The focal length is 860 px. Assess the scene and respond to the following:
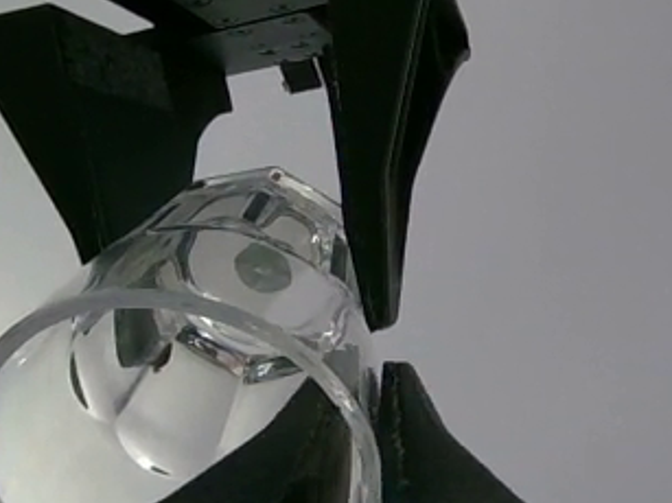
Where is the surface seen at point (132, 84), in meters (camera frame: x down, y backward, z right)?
(-0.036, -0.189, -0.043)

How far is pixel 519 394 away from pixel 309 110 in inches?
10.78

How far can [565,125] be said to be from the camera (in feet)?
1.983

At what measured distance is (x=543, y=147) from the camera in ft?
2.014

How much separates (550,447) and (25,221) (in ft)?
1.810

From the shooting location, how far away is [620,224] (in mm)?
593

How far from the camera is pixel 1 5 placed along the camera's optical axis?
859 mm

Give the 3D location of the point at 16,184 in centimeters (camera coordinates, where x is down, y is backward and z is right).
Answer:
(-6.5, -87.0, -31.3)

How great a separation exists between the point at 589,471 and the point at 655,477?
0.156 feet

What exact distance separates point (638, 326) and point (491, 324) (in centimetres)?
10.9

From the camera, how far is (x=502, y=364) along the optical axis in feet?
2.118

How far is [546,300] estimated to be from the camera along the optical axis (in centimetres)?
62.4

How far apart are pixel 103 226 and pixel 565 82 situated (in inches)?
19.15

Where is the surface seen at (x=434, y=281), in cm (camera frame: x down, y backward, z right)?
(2.3, -66.4, 7.7)

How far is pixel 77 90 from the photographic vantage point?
0.579 feet

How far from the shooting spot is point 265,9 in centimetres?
20.1

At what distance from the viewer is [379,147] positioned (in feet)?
0.555
